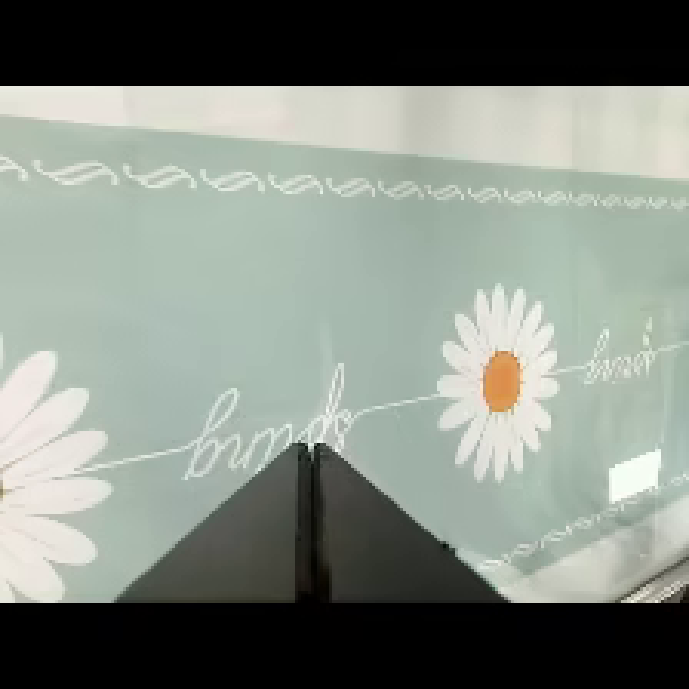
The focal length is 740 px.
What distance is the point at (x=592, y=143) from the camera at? 0.491 metres
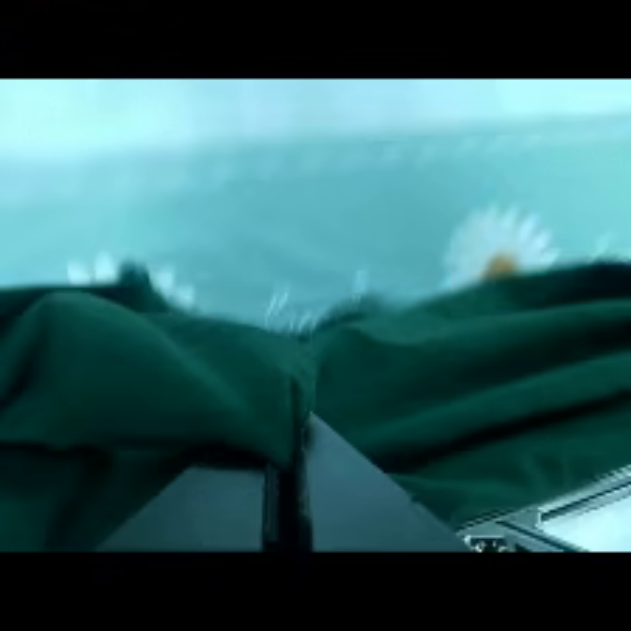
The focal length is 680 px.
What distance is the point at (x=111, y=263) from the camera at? 0.431 metres
